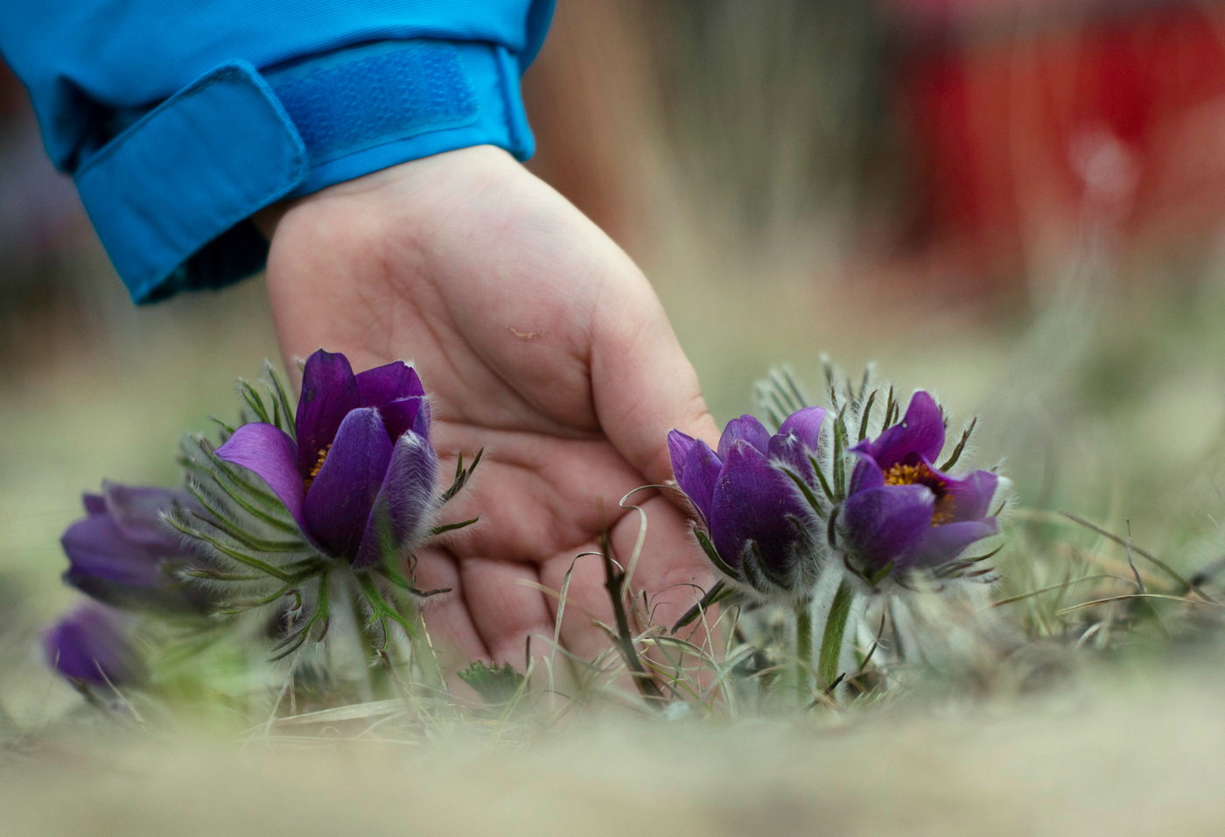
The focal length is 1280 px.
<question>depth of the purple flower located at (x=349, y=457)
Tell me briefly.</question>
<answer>The purple flower located at (x=349, y=457) lies at roughly 0.186 meters from the camera.</answer>
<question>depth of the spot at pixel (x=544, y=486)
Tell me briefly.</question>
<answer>The spot at pixel (x=544, y=486) lies at roughly 0.269 meters from the camera.</answer>
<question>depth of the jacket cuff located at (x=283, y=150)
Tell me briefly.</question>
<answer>The jacket cuff located at (x=283, y=150) lies at roughly 0.277 meters from the camera.</answer>
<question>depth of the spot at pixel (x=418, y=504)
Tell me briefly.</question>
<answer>The spot at pixel (x=418, y=504) lies at roughly 0.195 meters from the camera.</answer>
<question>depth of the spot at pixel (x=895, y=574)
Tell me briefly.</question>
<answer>The spot at pixel (x=895, y=574) lies at roughly 0.179 meters from the camera.</answer>
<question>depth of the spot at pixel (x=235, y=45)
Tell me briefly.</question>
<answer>The spot at pixel (x=235, y=45) lies at roughly 0.275 meters from the camera.</answer>
